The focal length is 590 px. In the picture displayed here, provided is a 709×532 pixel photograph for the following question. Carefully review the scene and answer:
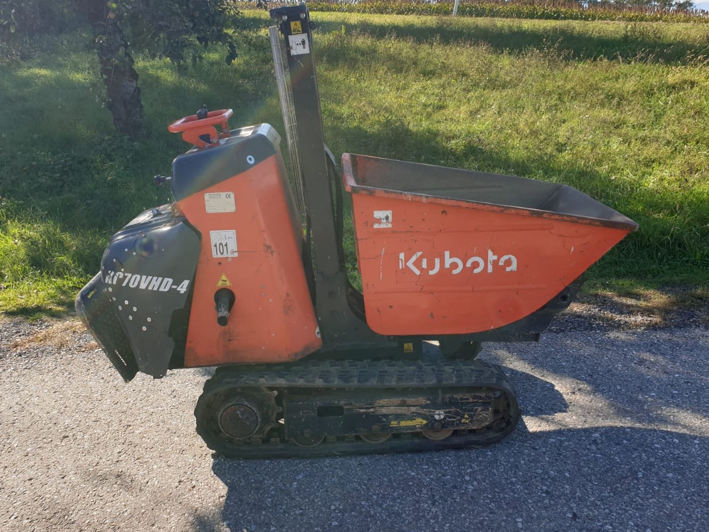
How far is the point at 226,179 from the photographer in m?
3.09

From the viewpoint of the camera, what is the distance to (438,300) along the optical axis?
3.31 meters

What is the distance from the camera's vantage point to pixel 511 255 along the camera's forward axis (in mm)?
3234

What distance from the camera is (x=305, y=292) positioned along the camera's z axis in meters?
3.38

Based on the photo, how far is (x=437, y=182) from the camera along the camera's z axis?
415 cm

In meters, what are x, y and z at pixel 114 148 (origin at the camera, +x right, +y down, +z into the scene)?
(-3.66, -1.80, 8.98)

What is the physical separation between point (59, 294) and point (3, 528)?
124 inches

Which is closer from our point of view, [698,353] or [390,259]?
[390,259]

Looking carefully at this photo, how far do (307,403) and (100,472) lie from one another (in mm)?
1226

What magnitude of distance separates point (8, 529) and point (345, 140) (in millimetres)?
7240

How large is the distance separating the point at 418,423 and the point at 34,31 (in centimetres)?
1786

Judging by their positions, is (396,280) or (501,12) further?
(501,12)

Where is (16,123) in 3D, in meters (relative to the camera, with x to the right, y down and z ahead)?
(-5.93, -2.50, 10.26)

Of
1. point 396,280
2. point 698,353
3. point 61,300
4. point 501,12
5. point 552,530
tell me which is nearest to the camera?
point 552,530

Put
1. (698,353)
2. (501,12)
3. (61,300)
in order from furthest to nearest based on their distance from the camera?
1. (501,12)
2. (61,300)
3. (698,353)

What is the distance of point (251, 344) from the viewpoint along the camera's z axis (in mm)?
3293

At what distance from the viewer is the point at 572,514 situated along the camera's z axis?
2848 mm

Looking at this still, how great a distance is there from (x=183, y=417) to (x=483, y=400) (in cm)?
187

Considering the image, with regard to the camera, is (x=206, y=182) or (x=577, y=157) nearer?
(x=206, y=182)

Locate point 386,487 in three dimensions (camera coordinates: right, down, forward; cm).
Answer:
(17, 115, 309)

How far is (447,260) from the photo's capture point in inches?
127

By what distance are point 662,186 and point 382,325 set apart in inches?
216

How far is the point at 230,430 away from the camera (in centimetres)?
330
